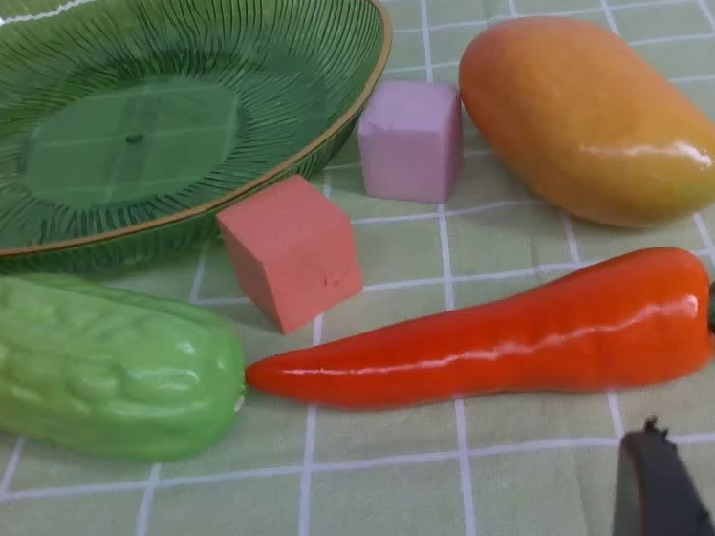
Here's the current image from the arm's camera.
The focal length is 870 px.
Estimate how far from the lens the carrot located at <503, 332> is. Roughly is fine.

approx. 258 mm

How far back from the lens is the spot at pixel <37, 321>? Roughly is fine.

approx. 261 mm

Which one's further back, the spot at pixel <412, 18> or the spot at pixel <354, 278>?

the spot at pixel <412, 18>

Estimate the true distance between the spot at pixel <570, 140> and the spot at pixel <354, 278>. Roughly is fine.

approx. 91 mm

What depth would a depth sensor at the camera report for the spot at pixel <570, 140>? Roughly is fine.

approx. 302 mm

